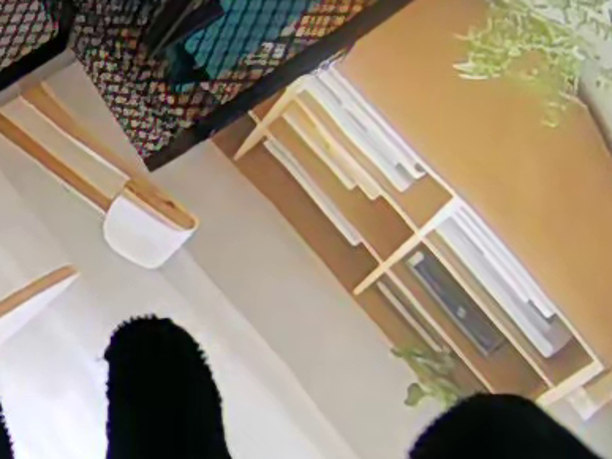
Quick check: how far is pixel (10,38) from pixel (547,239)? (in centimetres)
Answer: 45.4 centimetres.
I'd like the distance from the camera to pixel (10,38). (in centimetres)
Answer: 26.3 centimetres.
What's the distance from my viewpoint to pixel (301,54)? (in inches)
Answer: 11.3 inches.
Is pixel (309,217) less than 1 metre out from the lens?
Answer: Yep.
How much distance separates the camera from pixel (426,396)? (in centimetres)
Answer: 55.2 centimetres.
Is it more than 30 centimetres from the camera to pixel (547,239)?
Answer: Yep.
